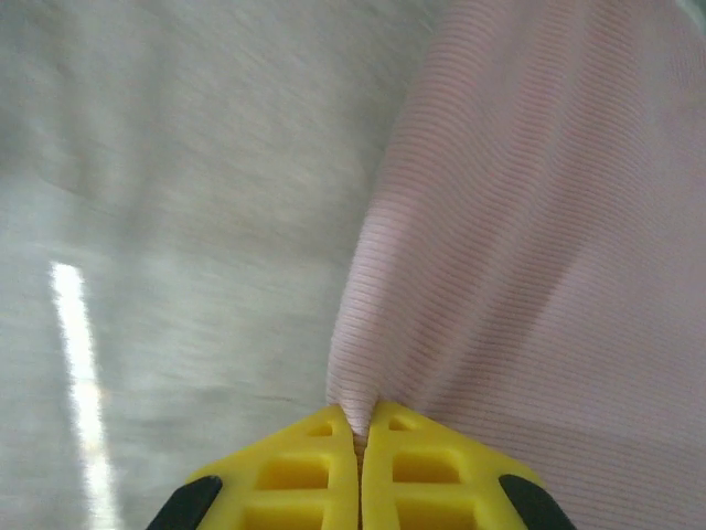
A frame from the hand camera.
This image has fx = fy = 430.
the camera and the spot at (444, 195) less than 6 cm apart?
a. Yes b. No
b.
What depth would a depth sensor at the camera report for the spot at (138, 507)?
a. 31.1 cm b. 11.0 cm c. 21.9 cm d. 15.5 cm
b.
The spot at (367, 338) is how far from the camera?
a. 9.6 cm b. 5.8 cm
a.
